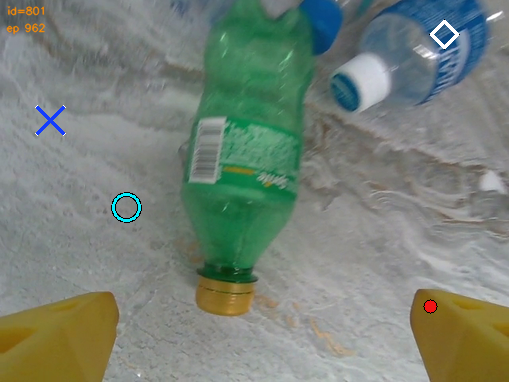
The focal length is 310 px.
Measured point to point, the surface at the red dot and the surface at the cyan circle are 16.2 cm apart.
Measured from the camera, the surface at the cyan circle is 18.4 cm away.
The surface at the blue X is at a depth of 18.7 cm.
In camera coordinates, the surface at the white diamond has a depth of 17.1 cm.
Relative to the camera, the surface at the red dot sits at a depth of 8.3 cm.
